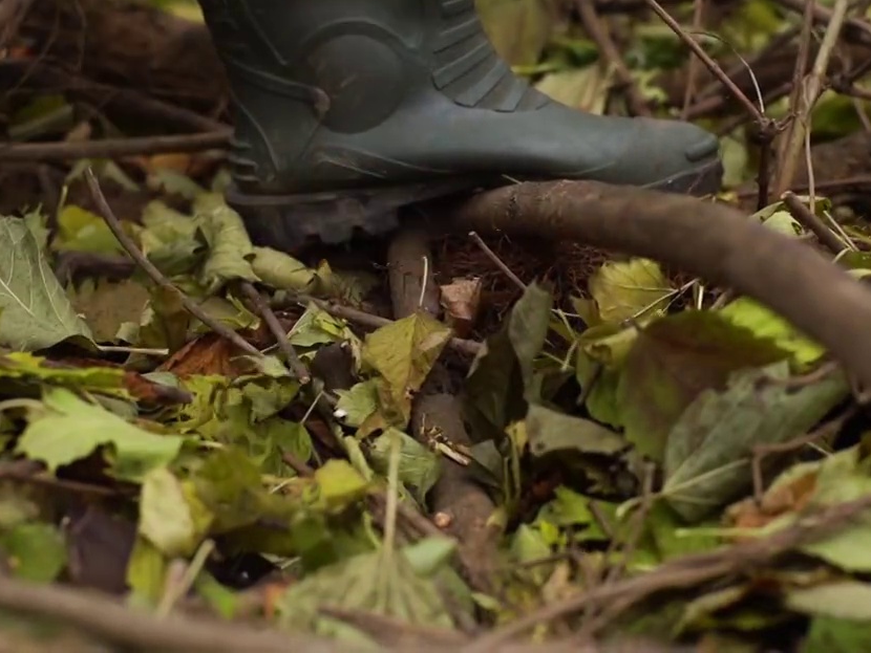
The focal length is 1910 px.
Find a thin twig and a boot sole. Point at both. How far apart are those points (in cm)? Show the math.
Thin twig: at (712, 562), depth ≈ 90.4 cm
Boot sole: at (388, 208), depth ≈ 127.9 cm
Difference in the image plane ≈ 24.8 cm
Depth difference = 127.9 - 90.4 = 37.5 cm
Distance = √(difference in the image plane² + depth difference²) = √(24.8² + 37.5²) = 45.0 cm
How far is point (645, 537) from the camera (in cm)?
97.1
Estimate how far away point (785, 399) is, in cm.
97.5
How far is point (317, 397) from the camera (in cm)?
111.1
